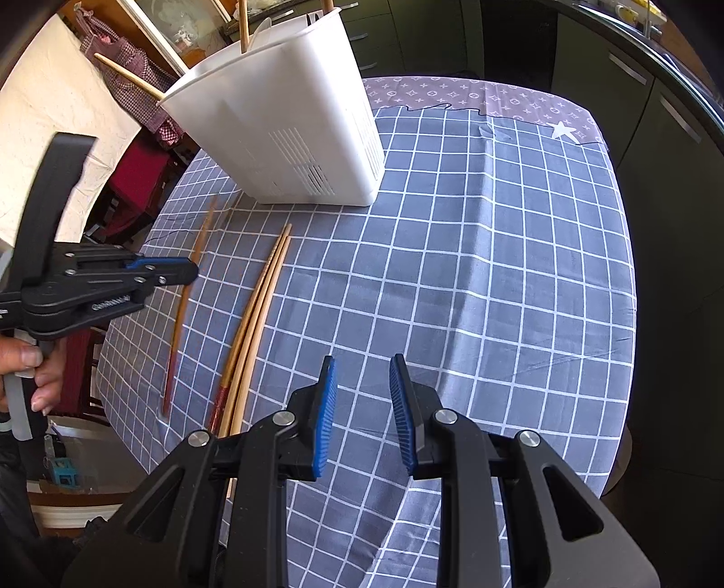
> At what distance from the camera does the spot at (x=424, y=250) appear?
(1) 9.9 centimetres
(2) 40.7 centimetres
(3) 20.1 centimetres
3
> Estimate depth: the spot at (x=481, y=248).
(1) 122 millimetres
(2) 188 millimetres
2
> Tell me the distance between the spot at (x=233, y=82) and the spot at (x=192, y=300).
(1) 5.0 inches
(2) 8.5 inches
2
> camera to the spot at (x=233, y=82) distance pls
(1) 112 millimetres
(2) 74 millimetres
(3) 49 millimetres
1
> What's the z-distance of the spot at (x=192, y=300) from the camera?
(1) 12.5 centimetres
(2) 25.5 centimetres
2
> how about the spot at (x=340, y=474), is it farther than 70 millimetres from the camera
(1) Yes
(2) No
1
